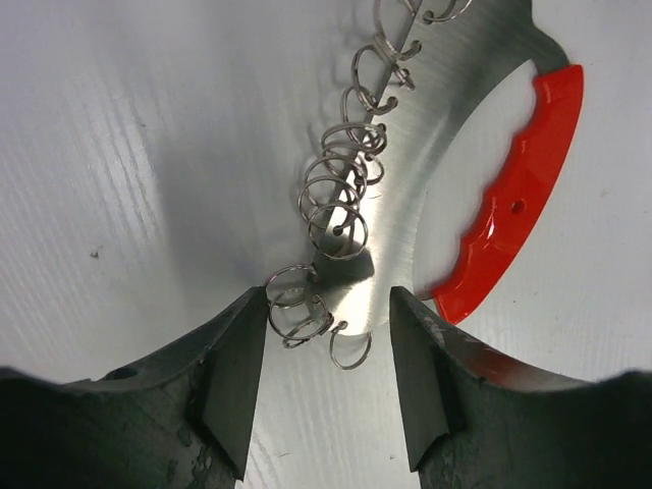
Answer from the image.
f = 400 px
Operator: Depth estimate for the spot at [352, 99], please.
Robot: Close to 14.1 centimetres.
Operator: How much larger is the depth of the spot at [260, 396] than that of the spot at [323, 86]?
Robot: About 3.6 centimetres.
Operator: Find the real distance, not the image one, between the spot at [260, 396] and the spot at [352, 99].
Robot: The distance is about 12.9 centimetres.
Operator: What's the z-distance of the spot at [40, 348] from the camera?
Robot: Around 14.2 centimetres.
